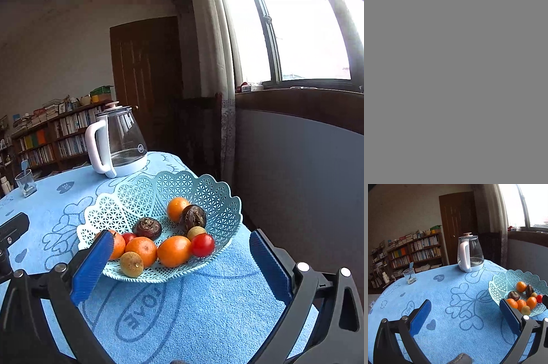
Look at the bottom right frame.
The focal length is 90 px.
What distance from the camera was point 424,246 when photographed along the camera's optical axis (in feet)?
5.905

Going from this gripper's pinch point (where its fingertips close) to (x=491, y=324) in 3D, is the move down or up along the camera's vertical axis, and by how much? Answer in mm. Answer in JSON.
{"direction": "down", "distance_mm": 92}

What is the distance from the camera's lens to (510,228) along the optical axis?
0.887 metres

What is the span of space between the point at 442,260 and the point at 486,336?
1915mm

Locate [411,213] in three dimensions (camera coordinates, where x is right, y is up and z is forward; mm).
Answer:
(-1218, 1520, 1517)

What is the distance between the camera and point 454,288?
1.134 feet

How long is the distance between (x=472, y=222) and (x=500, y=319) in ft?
6.625

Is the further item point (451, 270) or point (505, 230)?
point (505, 230)

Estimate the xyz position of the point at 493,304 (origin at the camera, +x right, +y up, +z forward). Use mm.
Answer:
(107, -95, 233)

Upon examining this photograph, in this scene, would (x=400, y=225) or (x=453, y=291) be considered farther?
(x=400, y=225)

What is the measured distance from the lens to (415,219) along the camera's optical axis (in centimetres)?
159.0

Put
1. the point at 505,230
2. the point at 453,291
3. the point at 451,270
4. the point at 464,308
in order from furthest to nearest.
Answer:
1. the point at 505,230
2. the point at 451,270
3. the point at 453,291
4. the point at 464,308

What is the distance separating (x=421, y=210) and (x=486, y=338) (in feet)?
7.885

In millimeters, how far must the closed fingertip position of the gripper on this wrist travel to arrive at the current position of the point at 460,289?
205

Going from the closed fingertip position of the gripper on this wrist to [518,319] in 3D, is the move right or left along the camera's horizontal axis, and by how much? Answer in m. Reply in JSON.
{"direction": "right", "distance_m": 0.046}

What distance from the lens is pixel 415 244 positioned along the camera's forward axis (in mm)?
1772

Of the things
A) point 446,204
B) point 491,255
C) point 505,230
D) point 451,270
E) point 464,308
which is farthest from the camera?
point 446,204

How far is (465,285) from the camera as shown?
34.6 cm

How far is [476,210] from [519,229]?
44.38 inches

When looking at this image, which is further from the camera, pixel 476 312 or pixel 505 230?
pixel 505 230

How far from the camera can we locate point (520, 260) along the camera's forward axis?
0.805m

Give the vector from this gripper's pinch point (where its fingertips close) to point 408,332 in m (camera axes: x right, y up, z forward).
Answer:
(-0.053, -0.010, -0.081)

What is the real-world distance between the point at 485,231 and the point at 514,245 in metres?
0.675

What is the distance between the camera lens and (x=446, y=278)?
0.434m

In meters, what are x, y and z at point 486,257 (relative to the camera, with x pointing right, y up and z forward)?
(0.508, 0.302, 1.477)

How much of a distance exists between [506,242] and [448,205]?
5.220ft

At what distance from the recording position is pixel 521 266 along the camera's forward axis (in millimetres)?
797
